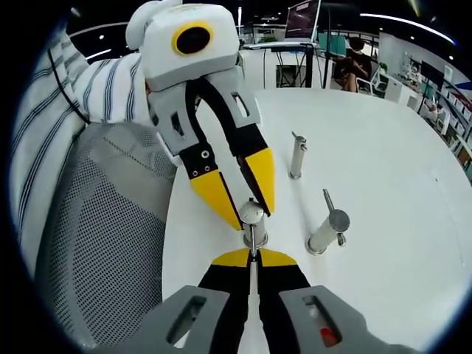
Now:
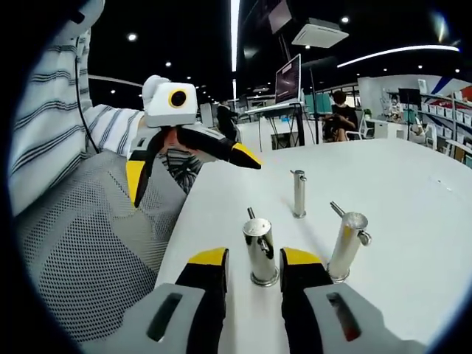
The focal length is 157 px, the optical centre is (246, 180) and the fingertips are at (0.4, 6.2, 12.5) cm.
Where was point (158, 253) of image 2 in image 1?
[158, 191]
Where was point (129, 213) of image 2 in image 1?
[129, 169]
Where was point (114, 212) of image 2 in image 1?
[114, 174]
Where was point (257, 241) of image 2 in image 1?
[249, 227]
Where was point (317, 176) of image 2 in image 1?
[319, 131]
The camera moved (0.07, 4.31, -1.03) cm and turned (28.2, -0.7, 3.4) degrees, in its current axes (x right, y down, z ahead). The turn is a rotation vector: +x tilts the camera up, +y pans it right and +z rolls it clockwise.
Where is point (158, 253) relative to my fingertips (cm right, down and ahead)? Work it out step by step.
Same point in image 1: (158, 191)
Lens distortion: too large to triangulate
Depth ~ 19.2 cm
Right of the camera ~ -13.3 cm
Down from the camera ~ 11.0 cm
Offset = (right, down, depth) - fingertips = (-13.3, 11.0, 19.2) - (0.4, 6.2, 12.5) = (-13.7, 4.8, 6.7) cm
If I closed now, would that point be between the fingertips? no
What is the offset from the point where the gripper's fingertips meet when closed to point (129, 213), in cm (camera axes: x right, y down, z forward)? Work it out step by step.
Same point in image 1: (129, 169)
Lens distortion: too large to triangulate
Depth ~ 18.8 cm
Right of the camera ~ -18.1 cm
Down from the camera ~ 5.1 cm
Offset = (right, down, depth) - fingertips = (-18.1, 5.1, 18.8) - (0.4, 6.2, 12.5) = (-18.5, -1.1, 6.3) cm
If I closed now, would that point be between the fingertips? no
